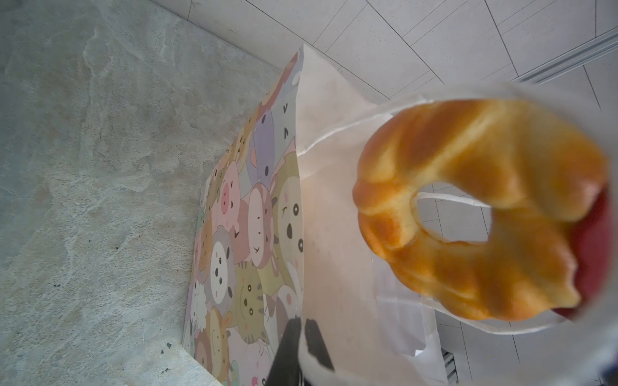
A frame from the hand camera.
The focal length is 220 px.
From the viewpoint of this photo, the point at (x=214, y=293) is 20 centimetres away.
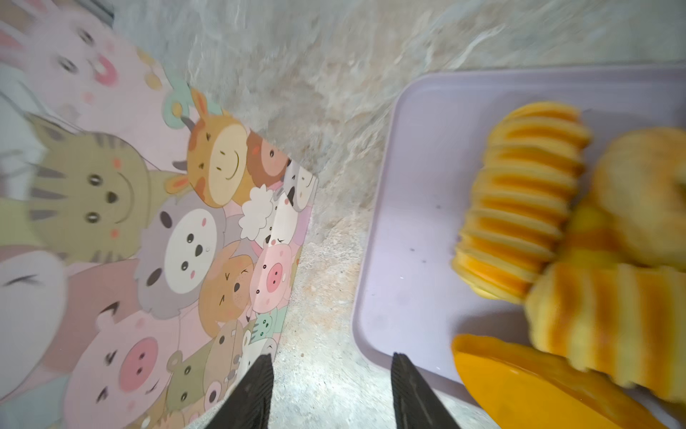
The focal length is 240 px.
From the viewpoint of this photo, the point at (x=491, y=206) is 19 centimetres away.
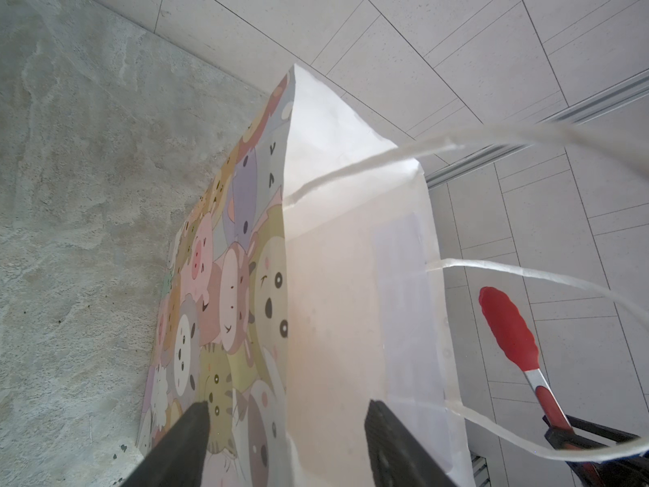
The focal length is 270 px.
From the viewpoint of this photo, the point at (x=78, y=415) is 22 centimetres away.
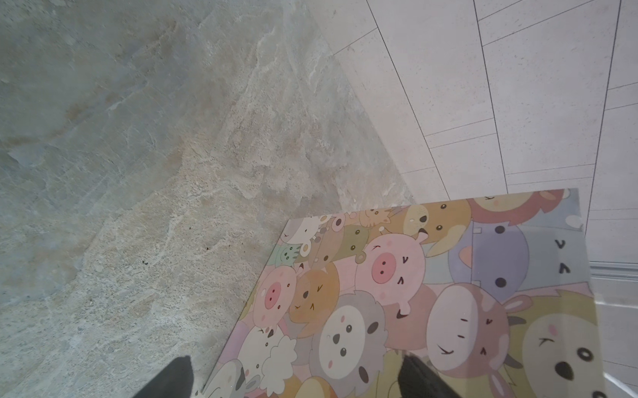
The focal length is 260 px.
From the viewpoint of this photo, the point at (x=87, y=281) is 18 centimetres away.
